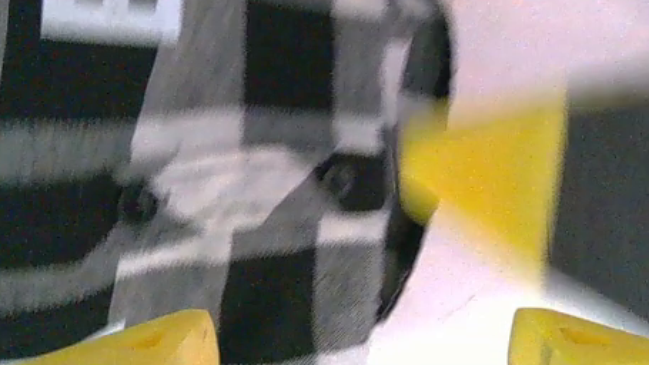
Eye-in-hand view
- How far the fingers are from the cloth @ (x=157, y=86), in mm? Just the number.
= 97
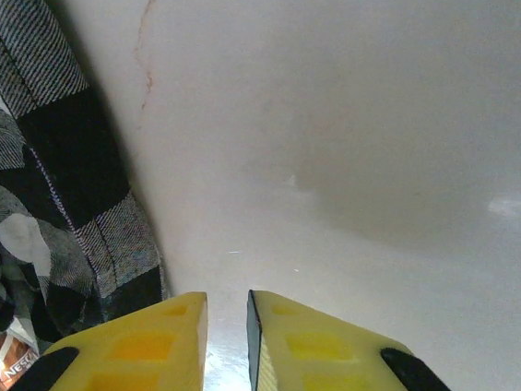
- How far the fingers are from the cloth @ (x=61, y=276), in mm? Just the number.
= 127
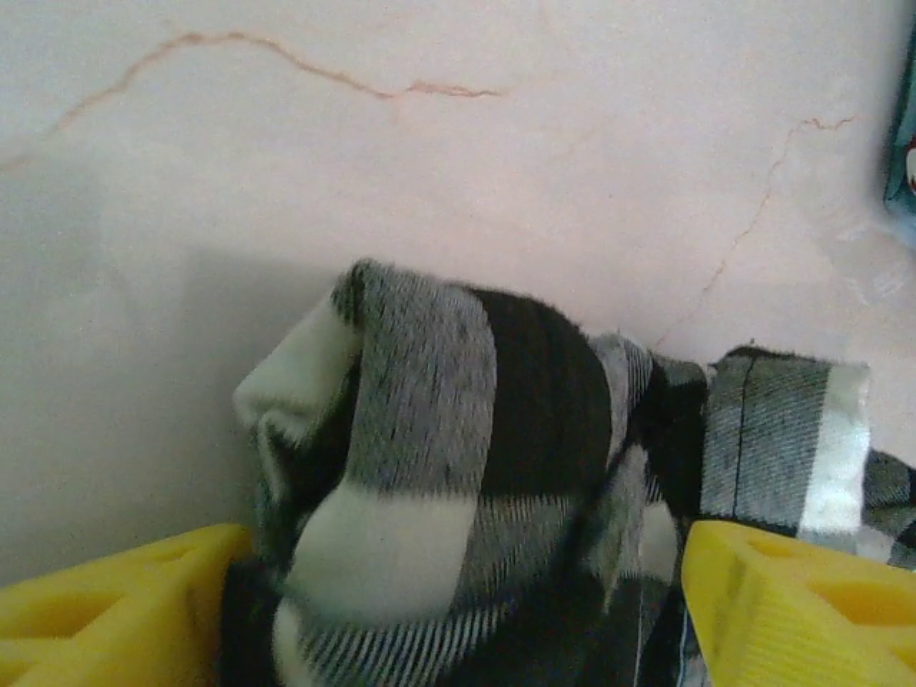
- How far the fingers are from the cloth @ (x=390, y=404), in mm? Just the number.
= 39
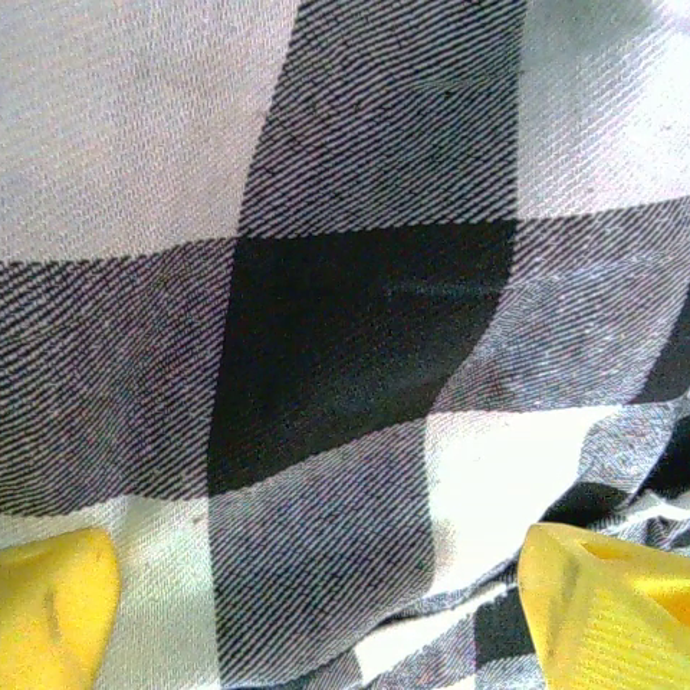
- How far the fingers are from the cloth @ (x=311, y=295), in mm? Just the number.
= 43
